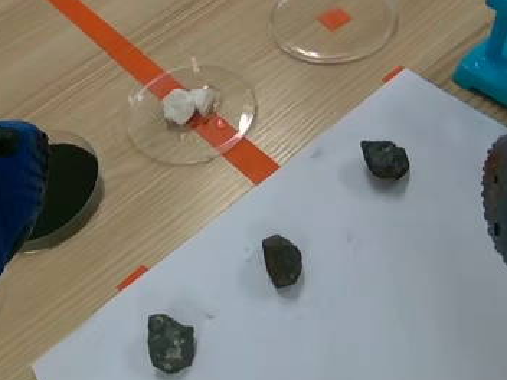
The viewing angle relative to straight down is 34°.
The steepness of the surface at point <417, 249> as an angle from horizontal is 0°.
